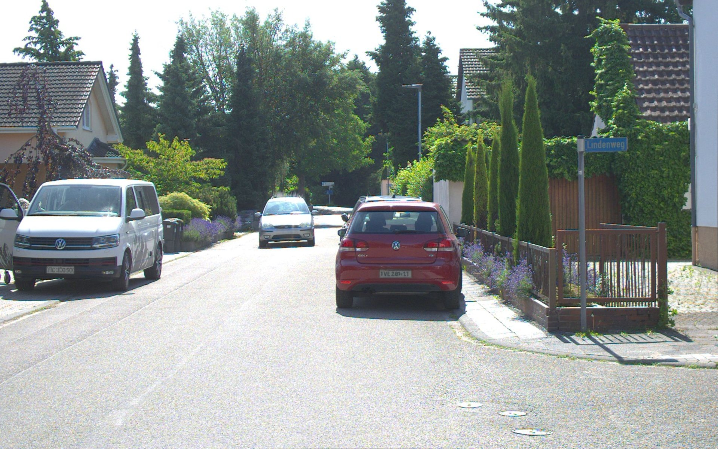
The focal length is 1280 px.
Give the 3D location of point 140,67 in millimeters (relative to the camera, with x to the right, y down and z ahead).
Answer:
(-10223, -7150, 60632)

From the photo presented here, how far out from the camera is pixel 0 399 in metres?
10.3

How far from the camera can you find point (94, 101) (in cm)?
4524

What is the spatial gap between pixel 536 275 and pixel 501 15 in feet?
167

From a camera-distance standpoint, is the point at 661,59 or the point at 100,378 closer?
the point at 100,378

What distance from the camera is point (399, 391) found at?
33.7 feet

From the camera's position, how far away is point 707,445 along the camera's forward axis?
798 centimetres

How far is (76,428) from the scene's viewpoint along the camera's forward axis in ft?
28.8

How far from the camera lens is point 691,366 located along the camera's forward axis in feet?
39.0

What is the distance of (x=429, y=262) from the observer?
17.2 m

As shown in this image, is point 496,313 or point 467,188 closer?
point 496,313

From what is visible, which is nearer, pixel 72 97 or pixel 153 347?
pixel 153 347

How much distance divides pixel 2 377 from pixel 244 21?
58.7 metres

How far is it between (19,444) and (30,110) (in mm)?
30285

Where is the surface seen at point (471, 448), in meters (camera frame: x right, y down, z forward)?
(0.72, 1.42, 8.03)

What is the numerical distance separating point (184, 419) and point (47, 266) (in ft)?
41.9

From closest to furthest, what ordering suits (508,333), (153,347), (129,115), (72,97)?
1. (153,347)
2. (508,333)
3. (72,97)
4. (129,115)

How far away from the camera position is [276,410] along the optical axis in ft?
30.5

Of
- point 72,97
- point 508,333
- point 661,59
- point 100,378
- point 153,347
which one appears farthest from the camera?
point 72,97

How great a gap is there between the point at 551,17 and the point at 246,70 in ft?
53.2

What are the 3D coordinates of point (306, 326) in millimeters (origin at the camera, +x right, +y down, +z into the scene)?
(-595, 1272, 15345)

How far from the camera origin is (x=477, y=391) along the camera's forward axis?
1029 cm

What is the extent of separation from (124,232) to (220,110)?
4074cm
